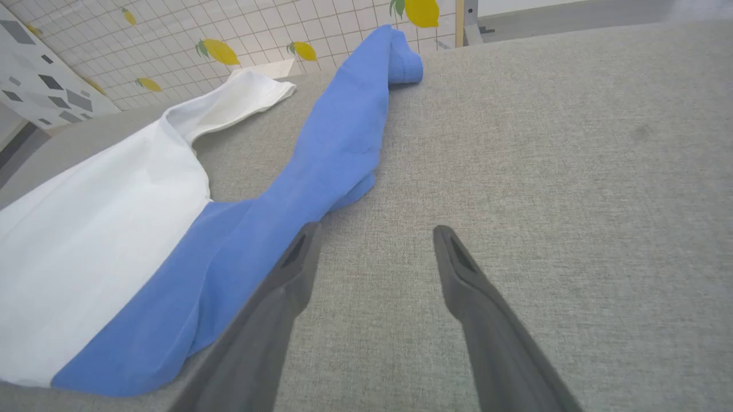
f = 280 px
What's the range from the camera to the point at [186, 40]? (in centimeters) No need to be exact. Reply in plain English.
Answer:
The range from the camera to the point at [186, 40] is 78 cm.
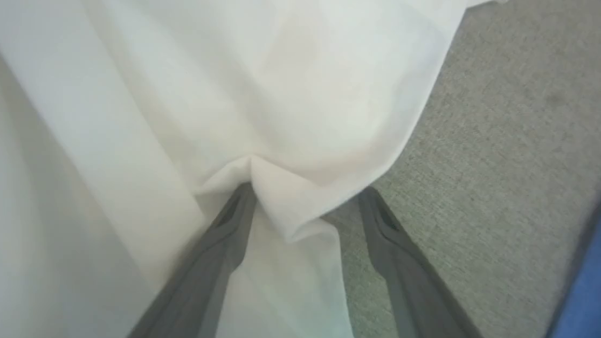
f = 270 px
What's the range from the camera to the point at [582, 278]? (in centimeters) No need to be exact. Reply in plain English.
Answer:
The range from the camera to the point at [582, 278] is 11 cm.
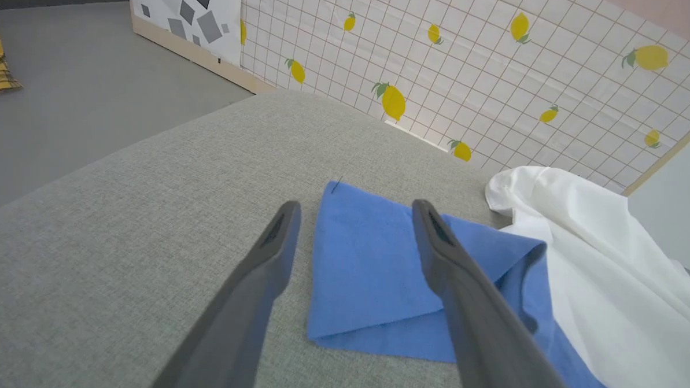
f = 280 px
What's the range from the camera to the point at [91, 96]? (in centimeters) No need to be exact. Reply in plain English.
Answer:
The range from the camera to the point at [91, 96] is 78 cm.
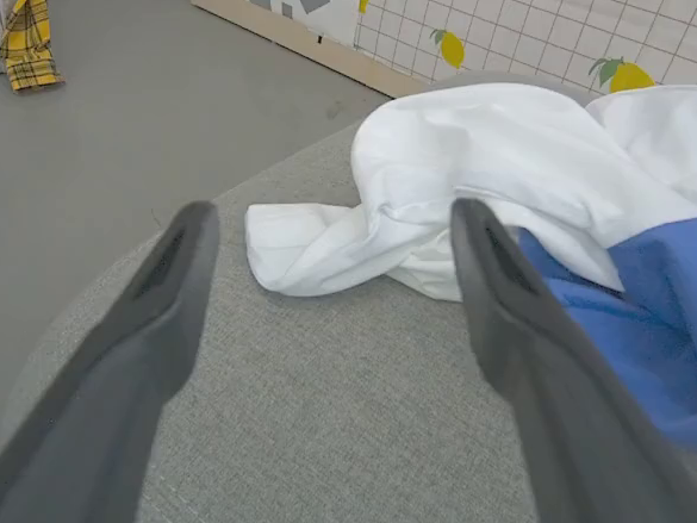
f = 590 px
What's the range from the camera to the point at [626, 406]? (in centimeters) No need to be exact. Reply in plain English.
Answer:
The range from the camera to the point at [626, 406] is 7 cm.
